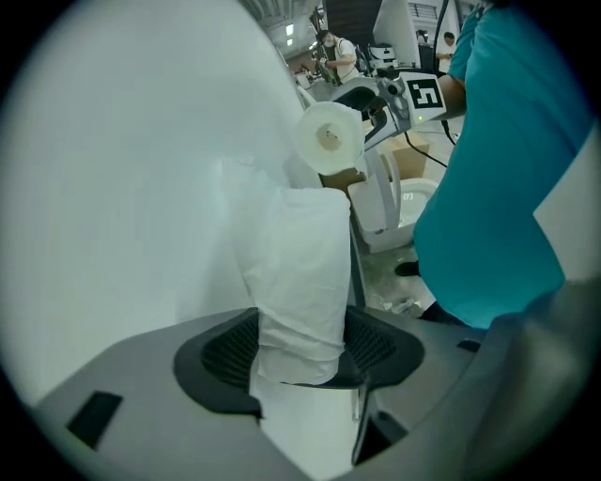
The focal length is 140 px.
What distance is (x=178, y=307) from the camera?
0.198 feet

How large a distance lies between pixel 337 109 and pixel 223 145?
0.144 meters

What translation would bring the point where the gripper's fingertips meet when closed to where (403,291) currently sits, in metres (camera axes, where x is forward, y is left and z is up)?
(0.858, -0.823, -0.372)

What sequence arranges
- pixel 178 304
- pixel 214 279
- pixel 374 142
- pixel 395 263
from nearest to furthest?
pixel 178 304, pixel 214 279, pixel 374 142, pixel 395 263

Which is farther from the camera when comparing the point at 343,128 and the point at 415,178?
the point at 415,178

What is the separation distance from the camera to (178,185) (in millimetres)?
74

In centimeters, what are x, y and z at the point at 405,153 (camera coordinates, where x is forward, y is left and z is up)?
(77.4, -73.3, 60.3)

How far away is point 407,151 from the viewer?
0.762 meters

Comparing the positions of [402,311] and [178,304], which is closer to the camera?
[178,304]

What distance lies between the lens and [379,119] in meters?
0.192

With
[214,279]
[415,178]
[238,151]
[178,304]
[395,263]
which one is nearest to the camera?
[178,304]

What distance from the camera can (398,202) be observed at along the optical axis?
0.553 m

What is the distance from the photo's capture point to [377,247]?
1.057 m

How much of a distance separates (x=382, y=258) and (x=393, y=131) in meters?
1.169

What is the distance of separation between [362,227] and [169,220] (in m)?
0.842

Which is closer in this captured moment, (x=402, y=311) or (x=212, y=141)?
(x=212, y=141)

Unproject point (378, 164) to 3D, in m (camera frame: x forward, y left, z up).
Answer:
(0.440, -0.282, 0.269)

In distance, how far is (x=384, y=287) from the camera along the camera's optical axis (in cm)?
103.2

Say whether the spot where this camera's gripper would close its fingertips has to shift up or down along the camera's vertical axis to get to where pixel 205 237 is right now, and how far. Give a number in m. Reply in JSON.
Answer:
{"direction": "up", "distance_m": 0.055}

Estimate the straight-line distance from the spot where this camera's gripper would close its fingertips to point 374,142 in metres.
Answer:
0.275

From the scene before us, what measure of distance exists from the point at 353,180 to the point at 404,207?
432 millimetres

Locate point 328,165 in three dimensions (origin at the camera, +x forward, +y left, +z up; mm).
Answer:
(200, -42, 112)

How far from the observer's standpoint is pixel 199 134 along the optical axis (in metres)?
0.092

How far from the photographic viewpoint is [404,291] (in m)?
0.965

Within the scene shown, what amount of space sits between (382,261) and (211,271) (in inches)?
52.00

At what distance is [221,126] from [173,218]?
0.395ft

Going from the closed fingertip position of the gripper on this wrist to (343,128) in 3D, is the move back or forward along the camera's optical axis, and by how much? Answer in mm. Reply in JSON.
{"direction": "forward", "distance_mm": 45}
